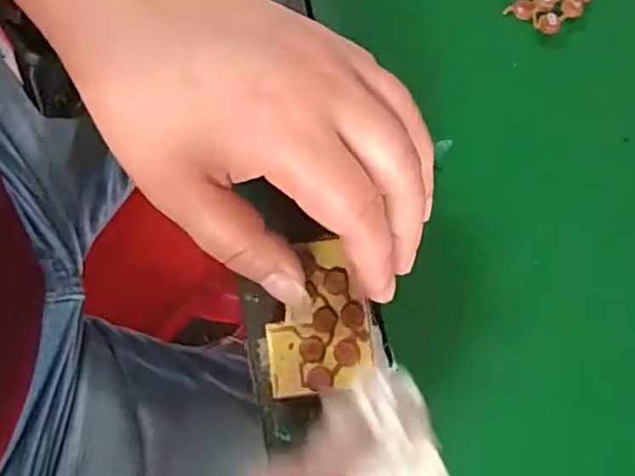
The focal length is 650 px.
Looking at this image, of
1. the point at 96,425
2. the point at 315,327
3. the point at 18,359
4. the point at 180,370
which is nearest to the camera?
the point at 315,327

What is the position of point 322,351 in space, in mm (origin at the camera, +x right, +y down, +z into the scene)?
(2, 40, 230)

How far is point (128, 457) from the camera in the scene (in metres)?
0.401

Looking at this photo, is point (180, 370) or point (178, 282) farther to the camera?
point (178, 282)

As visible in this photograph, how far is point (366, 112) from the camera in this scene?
202 millimetres

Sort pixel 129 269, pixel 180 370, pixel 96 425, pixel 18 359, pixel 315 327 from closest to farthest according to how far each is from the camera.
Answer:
pixel 315 327 < pixel 18 359 < pixel 96 425 < pixel 180 370 < pixel 129 269

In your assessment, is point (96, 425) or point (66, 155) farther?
point (66, 155)

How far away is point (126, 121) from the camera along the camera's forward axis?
0.640 ft

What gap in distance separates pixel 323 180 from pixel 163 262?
411 mm

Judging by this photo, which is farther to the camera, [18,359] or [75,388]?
[75,388]

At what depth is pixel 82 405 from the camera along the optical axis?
16.52 inches

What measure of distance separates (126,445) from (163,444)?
0.022 metres

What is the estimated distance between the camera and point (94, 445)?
40.4 centimetres

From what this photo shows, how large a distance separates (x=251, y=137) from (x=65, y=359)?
0.988 ft

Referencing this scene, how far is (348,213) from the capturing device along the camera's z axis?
0.198 metres

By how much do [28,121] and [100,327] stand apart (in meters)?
0.154

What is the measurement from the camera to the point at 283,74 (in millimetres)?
187

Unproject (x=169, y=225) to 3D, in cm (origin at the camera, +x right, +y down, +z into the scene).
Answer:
(-12.9, -1.1, 56.9)

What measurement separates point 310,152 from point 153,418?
0.957ft

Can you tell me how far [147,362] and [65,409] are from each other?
2.42 inches

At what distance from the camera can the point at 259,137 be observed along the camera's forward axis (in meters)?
0.186

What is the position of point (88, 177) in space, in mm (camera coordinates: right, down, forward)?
(-165, -44, 470)

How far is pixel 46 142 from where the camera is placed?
450 mm
